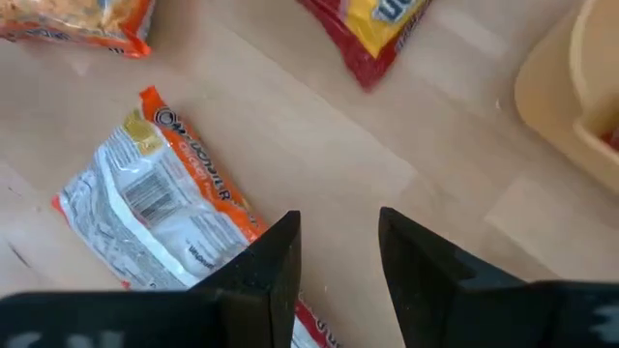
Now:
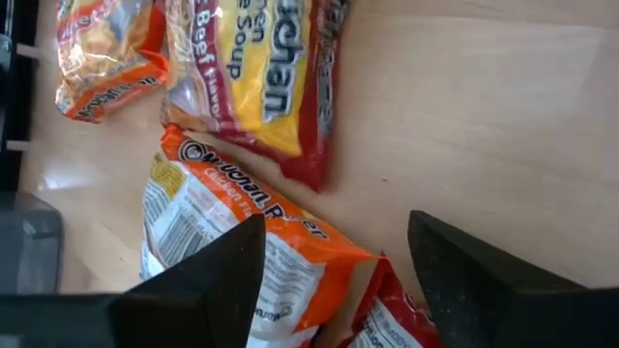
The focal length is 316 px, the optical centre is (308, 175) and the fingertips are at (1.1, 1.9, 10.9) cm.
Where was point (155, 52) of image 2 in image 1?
[134, 35]
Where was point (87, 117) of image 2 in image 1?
[7, 35]
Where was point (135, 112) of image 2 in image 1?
[70, 53]
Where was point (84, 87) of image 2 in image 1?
[33, 20]
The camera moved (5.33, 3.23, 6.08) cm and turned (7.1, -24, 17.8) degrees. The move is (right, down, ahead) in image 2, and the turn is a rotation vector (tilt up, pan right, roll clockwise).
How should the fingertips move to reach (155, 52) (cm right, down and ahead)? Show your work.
Same point in image 1: (134, 35)
Lens distortion: small
Without the rotation = (134, 35) rotated by (-7.1, 24, -17.8) degrees = (261, 126)
Shift in x = 261 - 155 = 106 px
Pixels from centre = 261 - 308 = -47 px
Depth = (focal length × move right - pixels from centre × move ahead) / shift = (316 × 5.33 - (-47) × 6.08) / 106 = (1684.28 - (-285.76)) / 106 = 1970.04 / 106 = 18.6 cm
Right of the camera = (x - centre x) × depth / focal length = (155 - 308) × 18.6 / 316 = -9.0 cm
Down from the camera = (y - centre y) × depth / focal length = (52 - 175) × 18.6 / 316 = -7.2 cm
Offset = (right, down, depth) - fingertips = (-9.0, -7.2, 18.6) - (1.1, 1.9, 10.9) = (-10.1, -9.1, 7.7) cm
Would closing now pinch that exact spot? no
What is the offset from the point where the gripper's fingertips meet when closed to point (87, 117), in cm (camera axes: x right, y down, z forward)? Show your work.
Same point in image 1: (7, 35)
Lens distortion: small
Without the rotation = (7, 35) rotated by (-7.1, 24, -17.8) degrees = (184, 161)
Shift in x = 184 - 87 = 97 px
Pixels from centre = 184 - 308 = -124 px
Depth = (focal length × move right - pixels from centre × move ahead) / shift = (316 × 5.33 - (-124) × 6.08) / 97 = (1684.28 - (-753.92)) / 97 = 2438.2 / 97 = 25.1 cm
Right of the camera = (x - centre x) × depth / focal length = (87 - 308) × 25.1 / 316 = -17.6 cm
Down from the camera = (y - centre y) × depth / focal length = (117 - 175) × 25.1 / 316 = -4.6 cm
Offset = (right, down, depth) - fingertips = (-17.6, -4.6, 25.1) - (1.1, 1.9, 10.9) = (-18.7, -6.5, 14.2) cm
Would closing now pinch that exact spot? no
